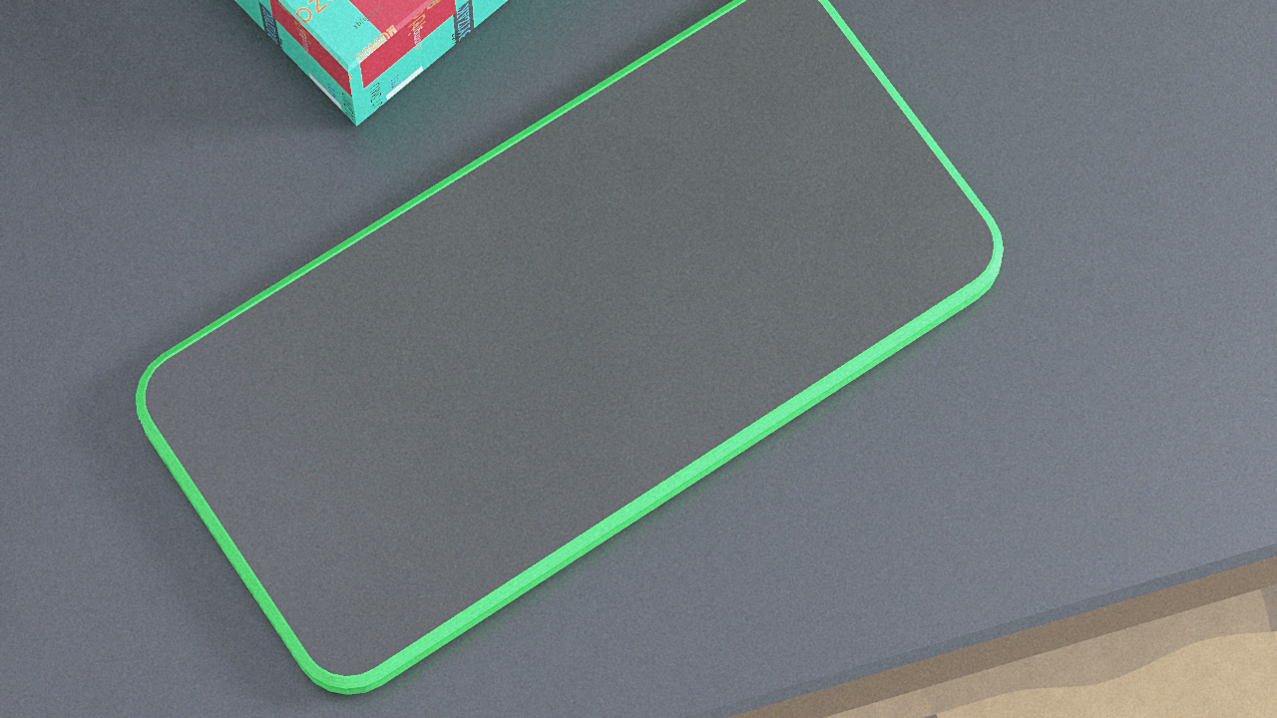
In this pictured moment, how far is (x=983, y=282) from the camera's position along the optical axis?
27.93 inches

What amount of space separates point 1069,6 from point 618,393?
12.6cm

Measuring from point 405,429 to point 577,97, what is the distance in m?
0.077

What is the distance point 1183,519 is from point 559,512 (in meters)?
0.121

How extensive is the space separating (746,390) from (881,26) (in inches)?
3.37

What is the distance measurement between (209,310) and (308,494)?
0.151 ft

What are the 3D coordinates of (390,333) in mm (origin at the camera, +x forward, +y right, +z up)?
(703, -48, 5)

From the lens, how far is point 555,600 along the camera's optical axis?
27.37 inches

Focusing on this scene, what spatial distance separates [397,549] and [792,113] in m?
0.118

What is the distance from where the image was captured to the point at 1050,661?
1.516m

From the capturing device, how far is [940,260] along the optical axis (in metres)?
0.710

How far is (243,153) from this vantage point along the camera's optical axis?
72.4 cm

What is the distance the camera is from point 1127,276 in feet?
2.355

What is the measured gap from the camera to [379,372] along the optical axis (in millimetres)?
701

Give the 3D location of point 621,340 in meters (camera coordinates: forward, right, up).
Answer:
(0.703, -0.003, 0.004)

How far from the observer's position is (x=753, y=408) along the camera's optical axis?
699mm

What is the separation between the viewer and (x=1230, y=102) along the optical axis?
730 millimetres

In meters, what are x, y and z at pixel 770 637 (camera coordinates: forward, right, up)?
(0.693, 0.025, -0.053)
